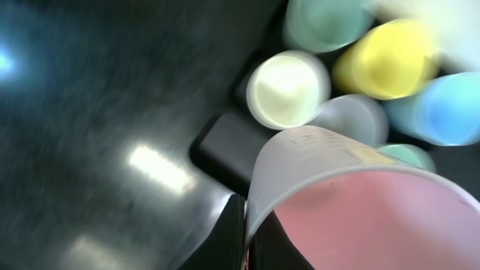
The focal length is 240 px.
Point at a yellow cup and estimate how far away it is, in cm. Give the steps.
Position in the image: (384, 68)
Endpoints: (358, 92), (428, 31)
Size in the image = √((428 − 358)² + (92 − 31)²) = 93 px
Physical size ≈ 9.1 cm
Distance from the camera = focal length × physical size / size in the image = 240 × 9.1 / 93 = 23.5 cm
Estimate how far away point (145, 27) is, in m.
0.32
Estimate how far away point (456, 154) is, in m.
0.34
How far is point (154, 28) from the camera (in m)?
0.32
